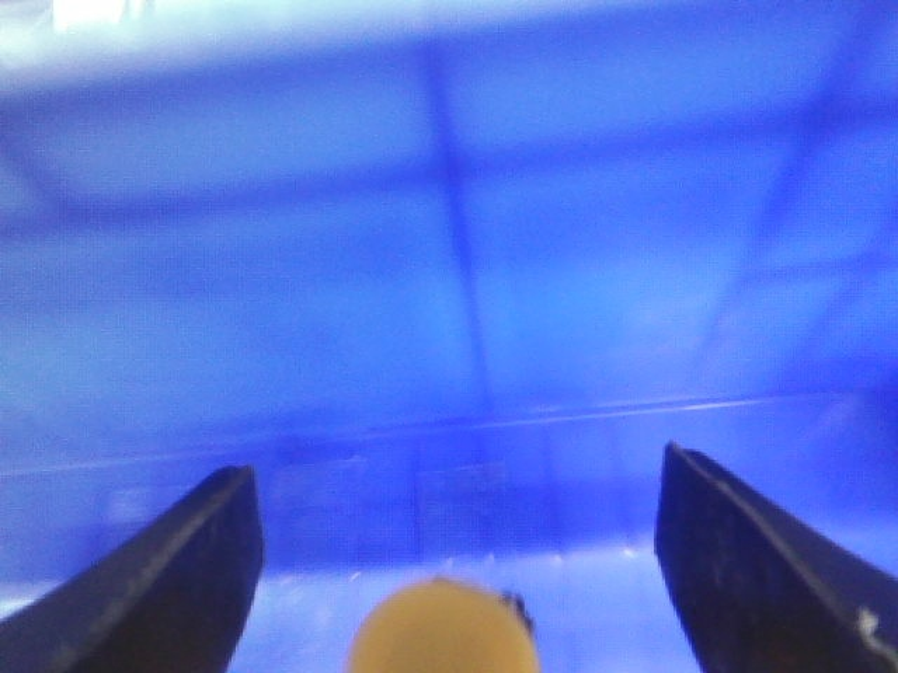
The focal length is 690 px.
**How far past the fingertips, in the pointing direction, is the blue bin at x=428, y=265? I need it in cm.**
5.9 cm

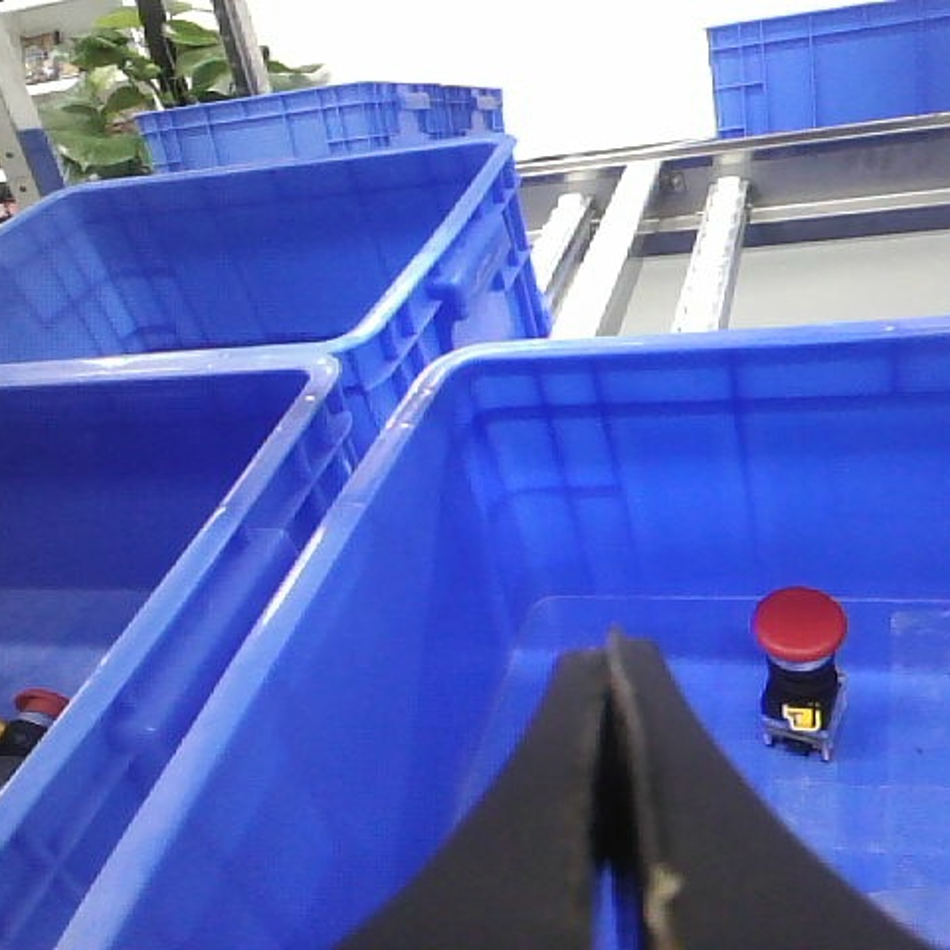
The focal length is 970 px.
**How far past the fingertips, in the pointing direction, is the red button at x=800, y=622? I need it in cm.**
26.1 cm

